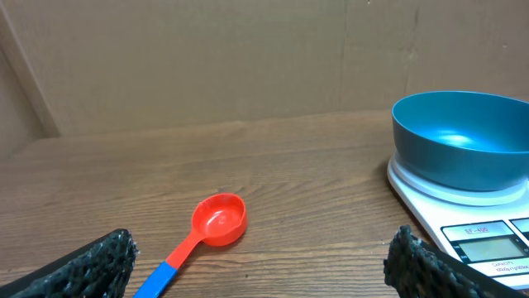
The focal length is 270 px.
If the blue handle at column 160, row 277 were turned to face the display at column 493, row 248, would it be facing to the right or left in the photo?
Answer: right
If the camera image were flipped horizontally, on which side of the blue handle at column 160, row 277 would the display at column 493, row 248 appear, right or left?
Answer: left
